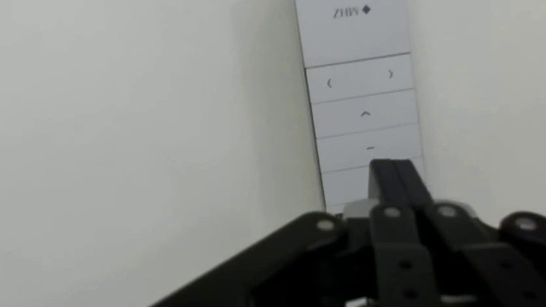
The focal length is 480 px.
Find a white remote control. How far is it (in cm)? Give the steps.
Pixel: (358, 101)
Edge pixels: (308, 86), (411, 71)
Span in pixels = sqrt((411 - 308)**2 + (86 - 71)**2) = 104 px
Physical span ~ 4.1 cm
Distance = focal length * physical span / span in pixels = 480 * 4.1 / 104 = 18.9 cm
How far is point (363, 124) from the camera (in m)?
0.19
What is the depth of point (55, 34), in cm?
18.9
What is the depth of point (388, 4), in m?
0.18
